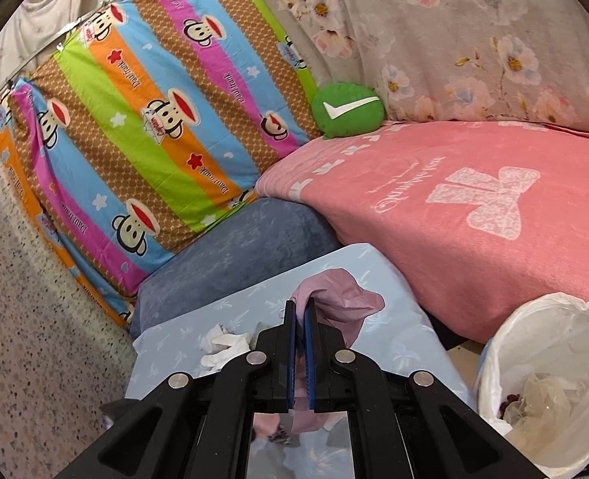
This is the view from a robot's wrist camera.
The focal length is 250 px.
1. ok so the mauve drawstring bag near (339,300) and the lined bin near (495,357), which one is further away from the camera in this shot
the lined bin
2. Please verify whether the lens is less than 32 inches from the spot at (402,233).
yes
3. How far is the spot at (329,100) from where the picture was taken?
42.4 inches
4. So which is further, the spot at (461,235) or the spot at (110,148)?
the spot at (110,148)
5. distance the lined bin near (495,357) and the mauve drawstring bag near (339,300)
9.4 inches
